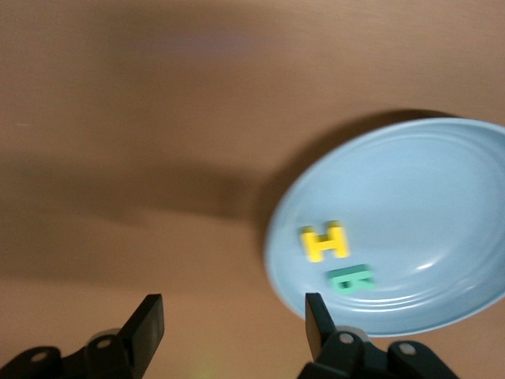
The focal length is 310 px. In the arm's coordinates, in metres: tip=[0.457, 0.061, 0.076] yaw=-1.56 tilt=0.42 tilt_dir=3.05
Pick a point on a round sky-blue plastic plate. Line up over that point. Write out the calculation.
Round sky-blue plastic plate: pixel (442, 158)
Going straight down, the gripper lands at: (243, 216)
Error right in the picture ≈ 0.134 m
Error up in the picture ≈ 0.050 m
Picture right, in the arm's axes = (cos(yaw), sin(yaw)) = (cos(-1.56), sin(-1.56)) = (0.011, -1.000)
Picture up, in the arm's axes = (-sin(yaw), cos(yaw)) = (1.000, 0.011)
Move = error right * picture right + error up * picture up = 0.134 * (0.011, -1.000) + 0.050 * (1.000, 0.011) = (0.051, -0.133) m
Target = tip + move = (0.457, 0.061) + (0.051, -0.133) = (0.508, -0.072) m
Distance to move = sqrt(0.051^2 + (-0.133)^2) = 0.142 m
Lined up to begin with (within 0.02 m)? 0.142 >= 0.02, so no
